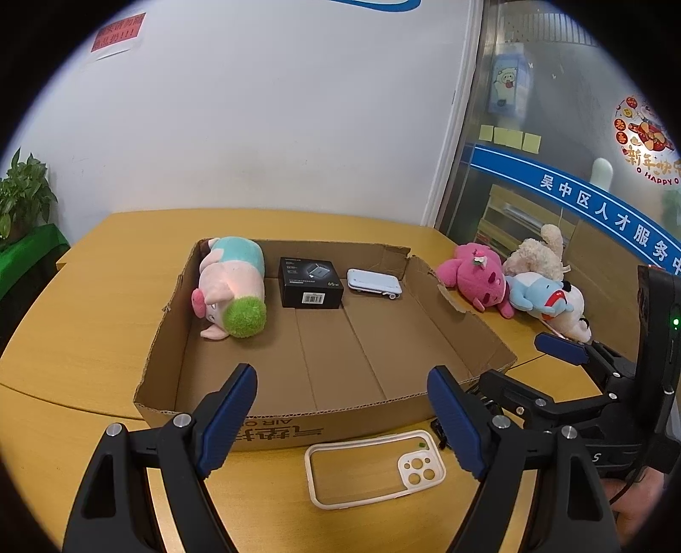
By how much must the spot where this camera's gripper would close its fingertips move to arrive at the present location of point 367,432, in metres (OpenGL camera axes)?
(0.028, -0.115, -0.122)

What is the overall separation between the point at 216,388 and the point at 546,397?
1.017 feet

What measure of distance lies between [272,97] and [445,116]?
0.680m

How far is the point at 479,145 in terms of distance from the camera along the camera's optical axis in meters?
0.860

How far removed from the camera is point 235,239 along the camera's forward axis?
0.376 meters

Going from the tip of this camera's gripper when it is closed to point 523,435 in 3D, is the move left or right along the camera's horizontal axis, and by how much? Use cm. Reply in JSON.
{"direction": "right", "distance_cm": 6.1}

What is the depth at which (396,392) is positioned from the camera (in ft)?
1.047

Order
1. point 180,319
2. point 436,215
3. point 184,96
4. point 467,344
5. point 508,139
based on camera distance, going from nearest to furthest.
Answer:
point 180,319 < point 467,344 < point 184,96 < point 508,139 < point 436,215

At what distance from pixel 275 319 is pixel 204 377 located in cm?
15.0

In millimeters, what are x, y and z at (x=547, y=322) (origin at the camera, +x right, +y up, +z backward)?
(576, -81, -558)

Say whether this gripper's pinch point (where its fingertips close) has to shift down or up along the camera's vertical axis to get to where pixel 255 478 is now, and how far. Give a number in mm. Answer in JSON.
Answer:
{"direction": "down", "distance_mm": 144}

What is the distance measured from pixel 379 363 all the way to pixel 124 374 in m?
0.353

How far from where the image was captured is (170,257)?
485 millimetres

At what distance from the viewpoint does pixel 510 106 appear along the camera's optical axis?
659mm

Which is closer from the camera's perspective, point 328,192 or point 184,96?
point 184,96

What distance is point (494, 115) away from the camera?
29.31 inches

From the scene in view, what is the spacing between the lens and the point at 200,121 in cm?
61.2

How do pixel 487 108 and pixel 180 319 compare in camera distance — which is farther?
pixel 487 108

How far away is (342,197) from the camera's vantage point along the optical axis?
93.5 cm

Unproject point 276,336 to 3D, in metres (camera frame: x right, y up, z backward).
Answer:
(-0.093, -0.061, -0.362)

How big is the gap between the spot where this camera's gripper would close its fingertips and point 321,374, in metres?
0.207

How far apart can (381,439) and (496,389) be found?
6.74 inches

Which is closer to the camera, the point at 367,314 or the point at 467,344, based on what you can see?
the point at 467,344

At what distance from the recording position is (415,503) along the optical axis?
19.6cm

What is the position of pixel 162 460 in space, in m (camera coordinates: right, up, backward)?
(-0.054, -0.050, -0.052)

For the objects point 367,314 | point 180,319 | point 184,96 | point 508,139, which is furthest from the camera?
point 508,139

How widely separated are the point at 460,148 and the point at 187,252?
107.5 cm
